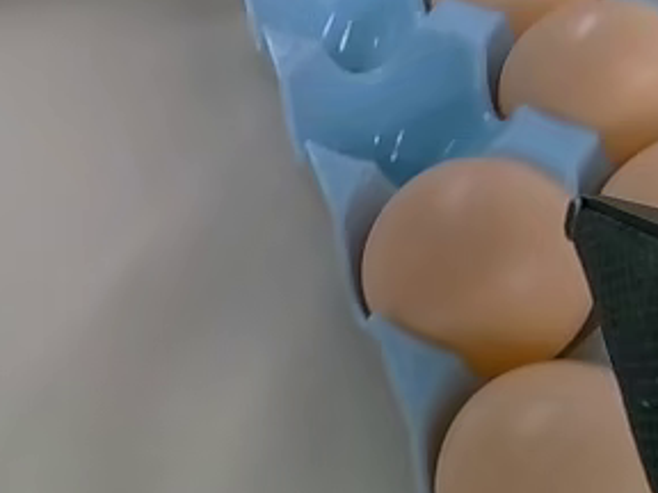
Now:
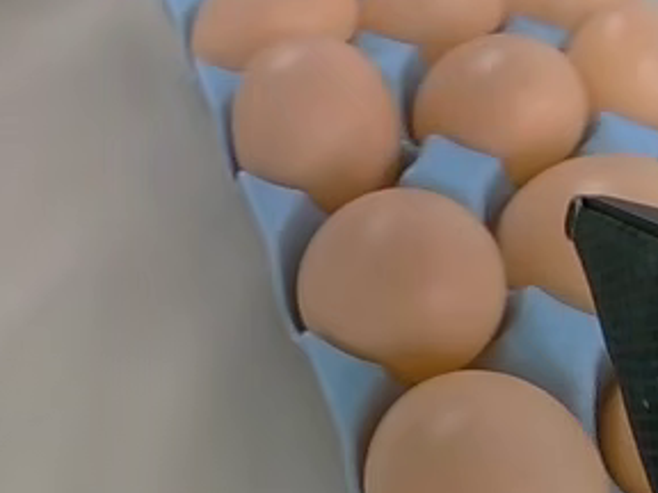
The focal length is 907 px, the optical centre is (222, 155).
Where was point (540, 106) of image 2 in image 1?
[644, 76]
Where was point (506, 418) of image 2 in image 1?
[602, 418]
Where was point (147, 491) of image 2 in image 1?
[192, 485]
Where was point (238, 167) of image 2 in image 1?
[304, 138]
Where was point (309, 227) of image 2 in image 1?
[378, 201]
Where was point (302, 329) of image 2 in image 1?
[368, 313]
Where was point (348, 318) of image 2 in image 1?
[420, 300]
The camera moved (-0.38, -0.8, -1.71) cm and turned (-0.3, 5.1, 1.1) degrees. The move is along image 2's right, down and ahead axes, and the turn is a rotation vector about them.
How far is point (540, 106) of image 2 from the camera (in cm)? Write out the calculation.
In image 1: (644, 76)
Lens distortion: small
Corrected for the turn = (644, 76) rotated by (0.3, -5.1, -1.1) degrees = (548, 67)
Shift in y = 67 − 106 = -39 px
Pixels from centre = 67 − 155 = -88 px
Depth = (focal length × move down − pixels from centre × move ahead) ÷ shift = (907 × (-0.8) − (-88) × (-1.71)) ÷ (-39) = (-725.6 − 150.48) ÷ (-39) = -876.08 ÷ (-39) = 22.5 cm
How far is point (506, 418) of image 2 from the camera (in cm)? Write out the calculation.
In image 1: (602, 418)
Lens distortion: small
Corrected for the turn = (602, 418) rotated by (0.3, -5.1, -1.1) degrees = (514, 398)
Shift in y = 398 − 418 = -20 px
Pixels from centre = 398 − 155 = 243 px
Depth = (focal length × move down − pixels from centre × move ahead) ÷ shift = (907 × (-0.8) − 243 × (-1.71)) ÷ (-20) = (-725.6 − (-415.53)) ÷ (-20) = -310.07 ÷ (-20) = 15.5 cm
